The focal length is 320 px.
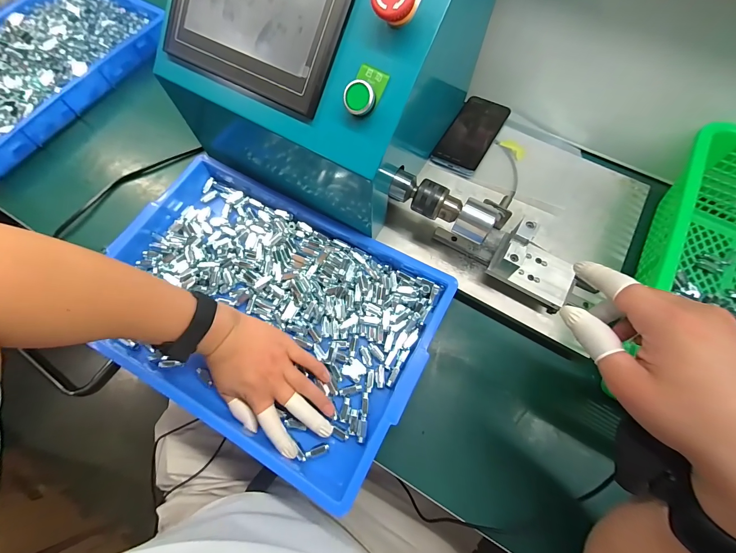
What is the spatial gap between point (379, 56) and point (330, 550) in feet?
1.67

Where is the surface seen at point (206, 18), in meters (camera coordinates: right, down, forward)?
(-0.168, -0.268, 0.337)

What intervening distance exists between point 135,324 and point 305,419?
0.641 ft

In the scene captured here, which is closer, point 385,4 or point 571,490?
point 385,4

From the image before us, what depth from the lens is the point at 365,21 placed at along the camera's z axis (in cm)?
29.8

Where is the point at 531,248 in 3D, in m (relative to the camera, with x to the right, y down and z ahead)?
(0.211, -0.036, 0.418)

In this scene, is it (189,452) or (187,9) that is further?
(189,452)

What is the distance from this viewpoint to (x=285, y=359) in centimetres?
37.9

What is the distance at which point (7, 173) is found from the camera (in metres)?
0.54

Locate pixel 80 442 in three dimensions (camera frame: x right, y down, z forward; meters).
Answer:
(-0.944, 0.546, 1.066)

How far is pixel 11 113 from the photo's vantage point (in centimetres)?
55.4

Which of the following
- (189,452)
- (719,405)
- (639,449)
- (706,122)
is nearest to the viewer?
(719,405)

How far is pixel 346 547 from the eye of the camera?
36.6cm

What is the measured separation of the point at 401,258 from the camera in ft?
1.44

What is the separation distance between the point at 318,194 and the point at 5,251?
13.38 inches

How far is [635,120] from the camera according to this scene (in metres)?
0.49

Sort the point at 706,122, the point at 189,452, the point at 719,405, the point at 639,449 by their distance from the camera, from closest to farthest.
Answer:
the point at 719,405
the point at 639,449
the point at 706,122
the point at 189,452

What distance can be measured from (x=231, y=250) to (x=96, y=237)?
0.24 meters

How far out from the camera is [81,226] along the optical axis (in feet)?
1.66

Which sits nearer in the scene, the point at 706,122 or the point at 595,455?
the point at 595,455

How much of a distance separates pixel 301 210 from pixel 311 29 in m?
0.22

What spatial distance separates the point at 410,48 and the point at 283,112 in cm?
13.8

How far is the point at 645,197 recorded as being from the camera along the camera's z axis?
0.47 metres
